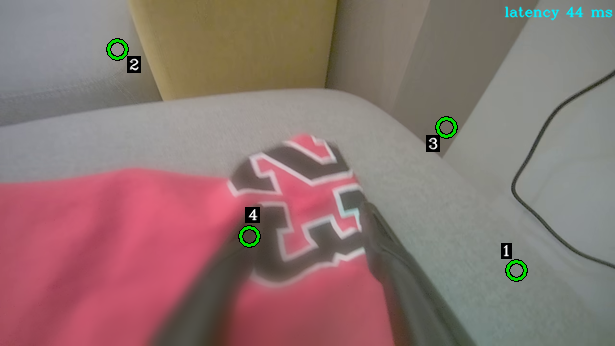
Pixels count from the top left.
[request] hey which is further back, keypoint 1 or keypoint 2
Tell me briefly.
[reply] Between keypoint 1 and keypoint 2, the object deeper in the scene is keypoint 2.
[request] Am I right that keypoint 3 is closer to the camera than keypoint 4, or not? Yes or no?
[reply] no
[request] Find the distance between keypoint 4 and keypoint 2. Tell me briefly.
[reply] Keypoint 4 and keypoint 2 sit about 518 millimetres from each other.
